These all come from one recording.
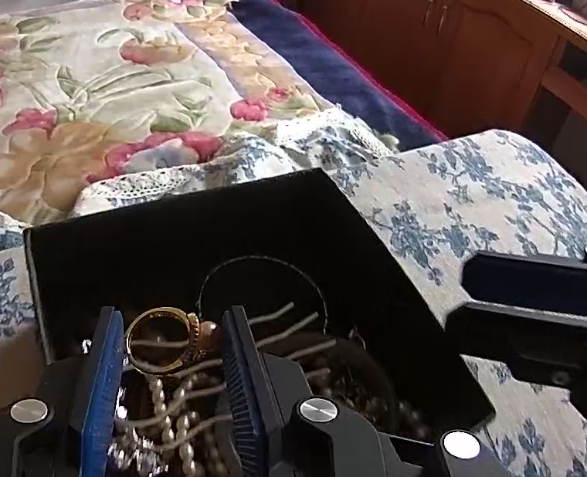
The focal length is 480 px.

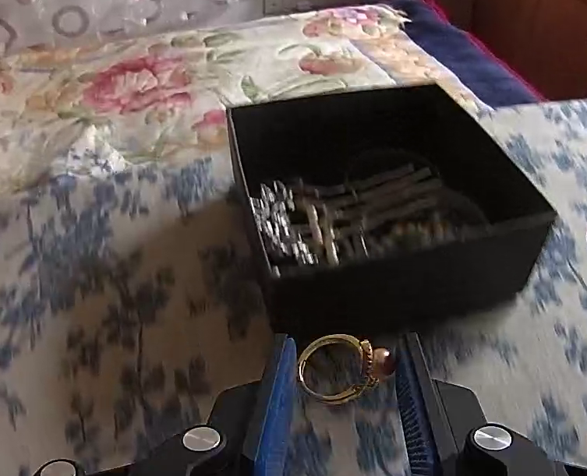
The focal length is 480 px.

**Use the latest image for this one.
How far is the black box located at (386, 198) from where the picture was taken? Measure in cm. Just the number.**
25.1

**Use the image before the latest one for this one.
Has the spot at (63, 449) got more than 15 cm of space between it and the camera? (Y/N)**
N

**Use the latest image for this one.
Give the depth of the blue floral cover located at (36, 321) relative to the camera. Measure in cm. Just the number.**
22.3

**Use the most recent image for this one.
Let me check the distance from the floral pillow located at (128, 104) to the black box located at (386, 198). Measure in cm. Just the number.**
87.1

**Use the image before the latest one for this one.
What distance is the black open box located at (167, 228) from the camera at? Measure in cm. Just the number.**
17.9

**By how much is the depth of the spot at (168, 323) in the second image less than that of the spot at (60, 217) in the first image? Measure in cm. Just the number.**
33.4

